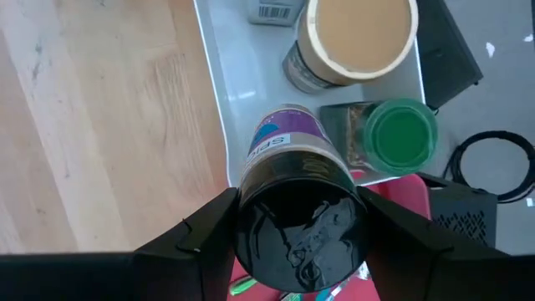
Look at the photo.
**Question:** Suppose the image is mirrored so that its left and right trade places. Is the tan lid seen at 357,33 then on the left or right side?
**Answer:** Left

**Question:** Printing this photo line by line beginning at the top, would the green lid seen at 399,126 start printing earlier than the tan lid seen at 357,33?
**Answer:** No

